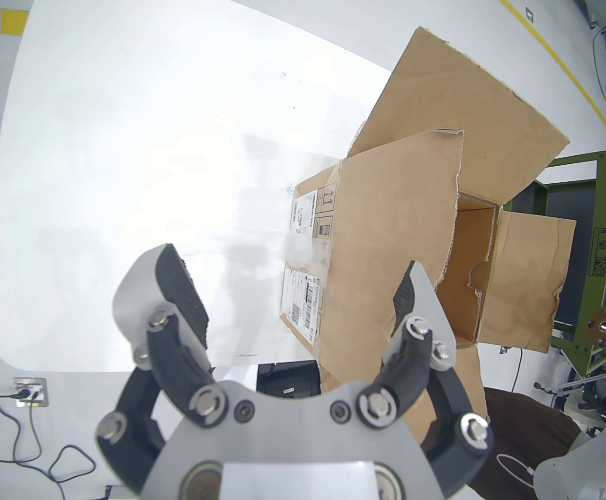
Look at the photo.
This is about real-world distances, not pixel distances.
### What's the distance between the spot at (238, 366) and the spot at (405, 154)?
40.1 centimeters.

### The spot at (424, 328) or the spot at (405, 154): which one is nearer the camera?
The spot at (424, 328).

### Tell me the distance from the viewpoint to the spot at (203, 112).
33.6 centimeters.

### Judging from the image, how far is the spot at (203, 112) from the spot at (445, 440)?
42.6 centimeters.

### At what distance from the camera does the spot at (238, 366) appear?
39.4 centimeters.

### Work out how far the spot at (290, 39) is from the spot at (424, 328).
49.1 centimeters.

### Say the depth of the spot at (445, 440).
6.2 centimeters.

